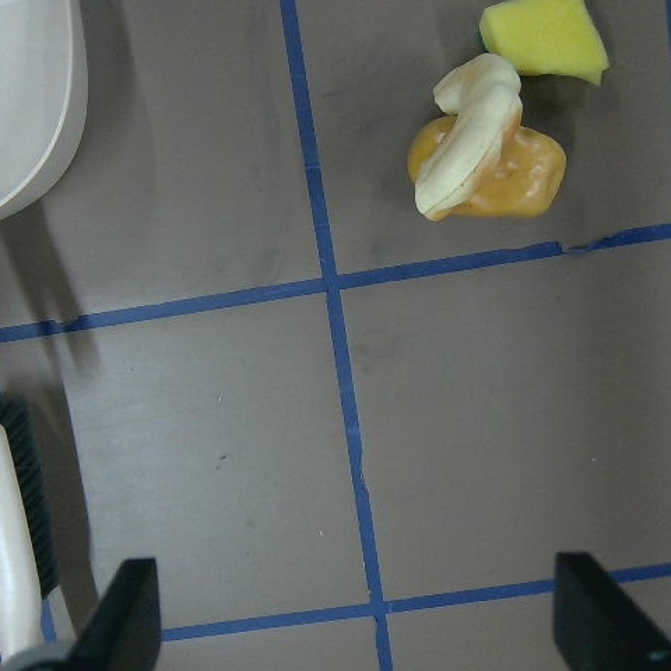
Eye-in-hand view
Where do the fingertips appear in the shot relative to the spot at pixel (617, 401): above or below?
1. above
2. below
2.

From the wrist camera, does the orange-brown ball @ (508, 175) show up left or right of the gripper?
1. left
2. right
2.

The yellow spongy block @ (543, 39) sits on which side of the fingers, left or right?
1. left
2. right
2.

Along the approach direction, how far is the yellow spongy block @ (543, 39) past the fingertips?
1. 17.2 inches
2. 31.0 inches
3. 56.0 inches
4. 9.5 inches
4.

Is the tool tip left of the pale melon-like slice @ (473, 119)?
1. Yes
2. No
1.

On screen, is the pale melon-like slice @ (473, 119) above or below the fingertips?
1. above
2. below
1.

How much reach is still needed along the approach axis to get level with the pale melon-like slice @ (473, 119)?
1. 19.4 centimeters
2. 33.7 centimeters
1.

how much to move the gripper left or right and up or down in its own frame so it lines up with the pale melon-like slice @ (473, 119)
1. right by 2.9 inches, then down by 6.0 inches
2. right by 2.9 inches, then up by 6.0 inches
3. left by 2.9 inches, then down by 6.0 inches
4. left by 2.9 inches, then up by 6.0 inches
2.

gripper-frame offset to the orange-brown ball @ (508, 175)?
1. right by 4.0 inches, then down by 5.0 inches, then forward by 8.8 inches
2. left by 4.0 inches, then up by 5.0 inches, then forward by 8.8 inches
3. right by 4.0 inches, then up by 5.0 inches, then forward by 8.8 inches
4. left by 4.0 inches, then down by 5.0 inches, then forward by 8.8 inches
3.

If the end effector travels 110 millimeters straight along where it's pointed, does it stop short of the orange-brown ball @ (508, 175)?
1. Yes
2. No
1.

